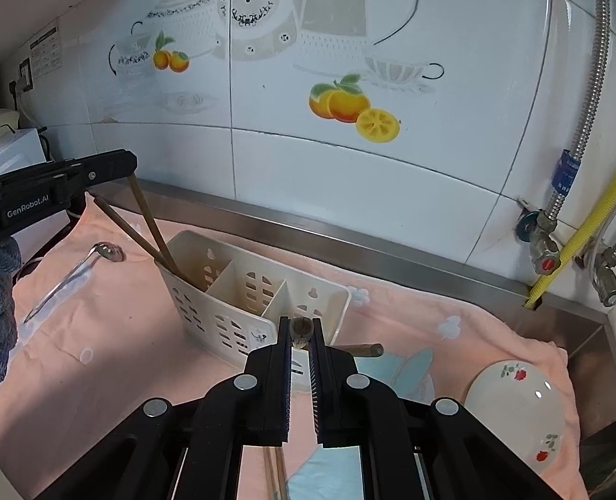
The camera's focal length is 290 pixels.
camera-nearest of the spot at pixel (505, 357) and the spot at pixel (217, 28) = The spot at pixel (217, 28)
viewer distance to the spot at pixel (185, 332) = 363 mm
range to the spot at pixel (514, 131) = 222 mm
camera range to the spot at pixel (381, 17) = 201 mm
